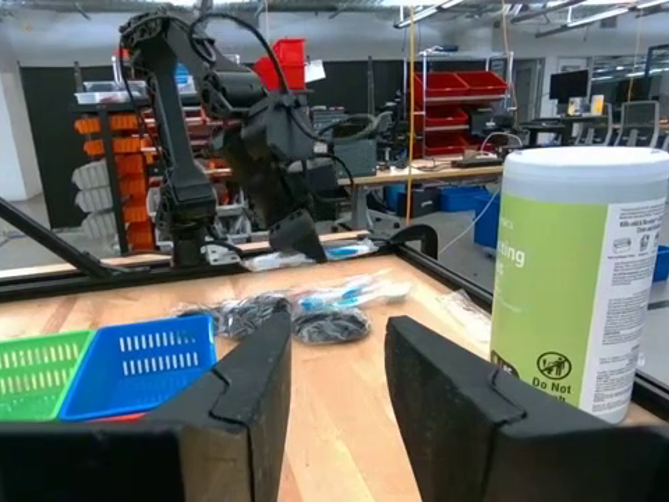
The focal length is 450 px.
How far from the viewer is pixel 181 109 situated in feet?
2.229

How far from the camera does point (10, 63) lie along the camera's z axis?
12.915ft

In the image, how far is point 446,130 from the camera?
12.052ft

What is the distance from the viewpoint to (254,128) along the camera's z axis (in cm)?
50.2

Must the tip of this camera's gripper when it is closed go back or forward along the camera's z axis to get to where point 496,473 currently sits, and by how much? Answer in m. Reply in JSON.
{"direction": "back", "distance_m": 0.049}

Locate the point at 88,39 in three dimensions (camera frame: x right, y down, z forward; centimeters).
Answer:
(-229.9, -197.8, 405.2)

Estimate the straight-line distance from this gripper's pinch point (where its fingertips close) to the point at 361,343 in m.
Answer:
0.405

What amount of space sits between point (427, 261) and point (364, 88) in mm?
3737

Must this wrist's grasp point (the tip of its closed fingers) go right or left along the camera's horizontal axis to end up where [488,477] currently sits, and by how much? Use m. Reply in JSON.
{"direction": "right", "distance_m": 0.021}

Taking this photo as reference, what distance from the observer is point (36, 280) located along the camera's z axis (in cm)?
65.0

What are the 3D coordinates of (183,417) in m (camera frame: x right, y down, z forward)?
(-0.020, 0.022, 0.058)

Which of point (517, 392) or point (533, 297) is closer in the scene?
point (517, 392)

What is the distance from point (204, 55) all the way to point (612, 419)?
0.550 metres

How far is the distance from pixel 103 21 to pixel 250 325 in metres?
4.670

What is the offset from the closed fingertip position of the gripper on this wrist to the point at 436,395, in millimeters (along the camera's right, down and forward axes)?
(17, 5, -31)

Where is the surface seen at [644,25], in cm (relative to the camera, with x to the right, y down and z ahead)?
(313.2, -228.8, 494.1)

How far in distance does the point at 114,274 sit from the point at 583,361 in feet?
1.989

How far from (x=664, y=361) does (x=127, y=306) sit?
2.126 metres

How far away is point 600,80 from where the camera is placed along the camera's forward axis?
4.580 metres

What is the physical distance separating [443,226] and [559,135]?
135.1 cm

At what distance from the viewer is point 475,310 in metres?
0.581

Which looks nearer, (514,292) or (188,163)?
(514,292)

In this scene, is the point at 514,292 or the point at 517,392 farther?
the point at 514,292

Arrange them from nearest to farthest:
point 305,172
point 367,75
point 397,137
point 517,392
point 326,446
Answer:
point 517,392 → point 326,446 → point 305,172 → point 397,137 → point 367,75

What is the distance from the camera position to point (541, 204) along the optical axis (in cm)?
33.2

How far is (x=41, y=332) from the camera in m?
0.529

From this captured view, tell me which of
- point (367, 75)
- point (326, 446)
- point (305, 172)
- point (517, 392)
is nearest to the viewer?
point (517, 392)
